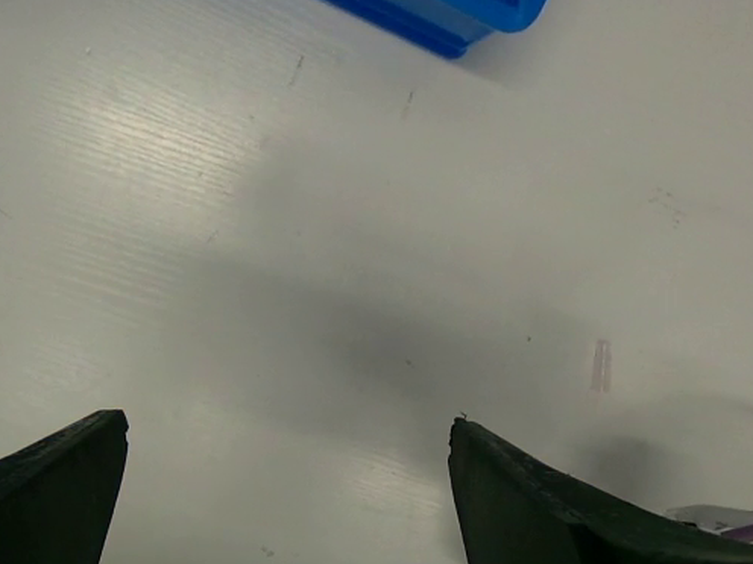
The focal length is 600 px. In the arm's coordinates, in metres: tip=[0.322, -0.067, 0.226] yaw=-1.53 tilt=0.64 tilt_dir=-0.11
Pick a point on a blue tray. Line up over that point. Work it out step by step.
Blue tray: pixel (445, 23)
Spot straight below the gripper: (260, 300)
Error right in the picture: about 0.090 m
Error up in the picture: about 0.140 m
Picture right, in the arm's axes = (cos(yaw), sin(yaw)) = (cos(-1.53), sin(-1.53)) = (0.041, -0.999)
Picture up, in the arm's axes = (-sin(yaw), cos(yaw)) = (0.999, 0.041)
Move = error right * picture right + error up * picture up = 0.090 * (0.041, -0.999) + 0.140 * (0.999, 0.041) = (0.144, -0.084) m
Goal = tip + move = (0.322, -0.067) + (0.144, -0.084) = (0.466, -0.151) m
Distance to move = sqrt(0.144^2 + (-0.084)^2) = 0.167 m
Lined up to begin with (within 0.02 m)? 0.167 >= 0.02, so no
